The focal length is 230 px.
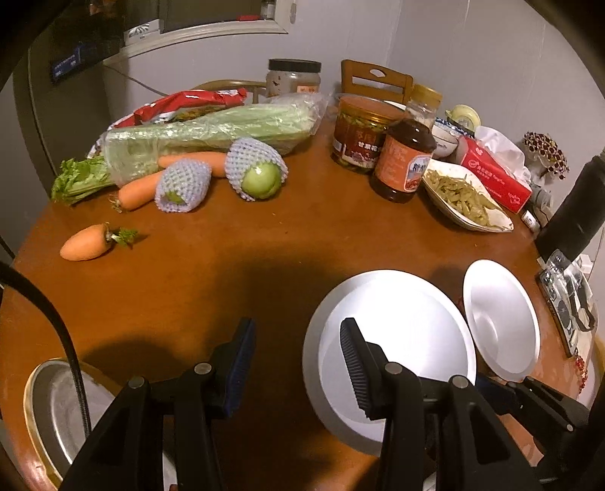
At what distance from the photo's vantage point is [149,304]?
16.0 cm

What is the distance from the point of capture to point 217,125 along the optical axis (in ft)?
0.712

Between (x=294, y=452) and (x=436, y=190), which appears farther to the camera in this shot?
(x=436, y=190)

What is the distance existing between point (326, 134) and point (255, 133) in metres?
0.192

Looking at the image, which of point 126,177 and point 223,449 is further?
point 126,177

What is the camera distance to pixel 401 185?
24.5 centimetres

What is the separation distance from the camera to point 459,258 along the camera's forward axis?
22.7 centimetres

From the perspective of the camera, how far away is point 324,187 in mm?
269

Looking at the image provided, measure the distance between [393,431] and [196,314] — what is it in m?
0.155

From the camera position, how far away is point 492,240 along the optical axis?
25.9 centimetres

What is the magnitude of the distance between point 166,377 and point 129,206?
0.630ft

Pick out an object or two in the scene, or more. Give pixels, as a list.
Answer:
- steel plate (57, 400)

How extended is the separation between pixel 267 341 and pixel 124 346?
0.118 m

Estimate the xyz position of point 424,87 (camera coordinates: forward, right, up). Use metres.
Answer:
(0.159, 0.126, 0.180)

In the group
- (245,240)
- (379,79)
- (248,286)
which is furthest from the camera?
(379,79)

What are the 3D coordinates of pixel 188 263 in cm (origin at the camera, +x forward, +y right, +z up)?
(18.7, -9.8, 0.0)

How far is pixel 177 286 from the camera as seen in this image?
174 mm

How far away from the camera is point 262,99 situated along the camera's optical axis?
958mm
